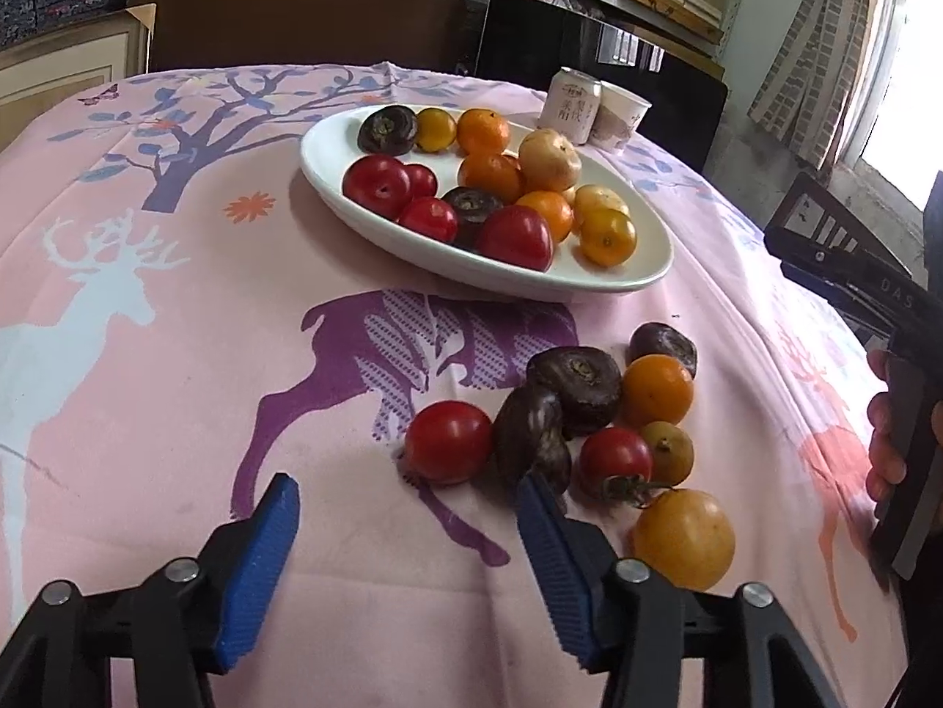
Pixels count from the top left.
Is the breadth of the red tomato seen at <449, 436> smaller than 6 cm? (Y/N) Y
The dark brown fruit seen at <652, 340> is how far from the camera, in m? 0.209 m.
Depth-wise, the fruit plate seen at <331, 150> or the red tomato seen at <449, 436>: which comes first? The red tomato is closest.
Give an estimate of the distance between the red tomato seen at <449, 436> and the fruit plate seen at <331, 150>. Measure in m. The distance is about 0.227 m.
